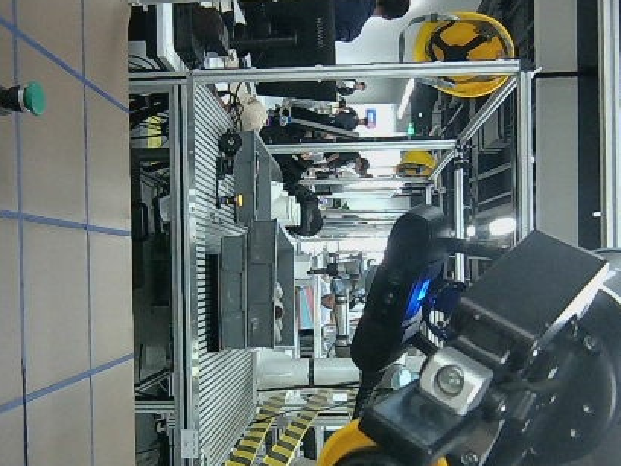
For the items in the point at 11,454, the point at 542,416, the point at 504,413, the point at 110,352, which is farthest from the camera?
the point at 110,352

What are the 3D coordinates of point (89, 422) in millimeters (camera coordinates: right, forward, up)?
(-365, 1138, -312)

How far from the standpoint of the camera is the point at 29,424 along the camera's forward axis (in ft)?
3.040

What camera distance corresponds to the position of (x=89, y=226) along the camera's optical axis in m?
1.167

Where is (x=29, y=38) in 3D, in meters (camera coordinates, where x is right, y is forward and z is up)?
(-0.380, 0.969, 0.262)

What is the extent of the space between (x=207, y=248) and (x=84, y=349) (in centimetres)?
109.8

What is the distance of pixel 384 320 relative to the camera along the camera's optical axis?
0.348m

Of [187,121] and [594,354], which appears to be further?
[187,121]

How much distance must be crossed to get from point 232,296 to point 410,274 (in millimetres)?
2009

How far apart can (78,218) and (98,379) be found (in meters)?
0.284

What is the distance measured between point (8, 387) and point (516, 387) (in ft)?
2.591

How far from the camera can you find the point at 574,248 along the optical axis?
25.5 cm

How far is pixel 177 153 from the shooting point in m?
2.007

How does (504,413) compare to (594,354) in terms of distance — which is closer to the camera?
(504,413)

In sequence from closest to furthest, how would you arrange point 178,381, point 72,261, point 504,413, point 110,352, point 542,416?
point 504,413 < point 542,416 < point 72,261 < point 110,352 < point 178,381

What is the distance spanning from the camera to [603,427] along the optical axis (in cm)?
27.8

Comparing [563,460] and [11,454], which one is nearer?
[563,460]

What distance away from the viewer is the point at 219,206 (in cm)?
239.7

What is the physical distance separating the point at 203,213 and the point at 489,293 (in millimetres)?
1962

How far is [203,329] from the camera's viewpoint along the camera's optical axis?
2.123 m

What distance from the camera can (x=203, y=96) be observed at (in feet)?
7.124

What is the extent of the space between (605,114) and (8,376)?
111.2cm

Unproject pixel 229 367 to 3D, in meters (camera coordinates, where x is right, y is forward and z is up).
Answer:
(-0.297, 2.540, -0.491)
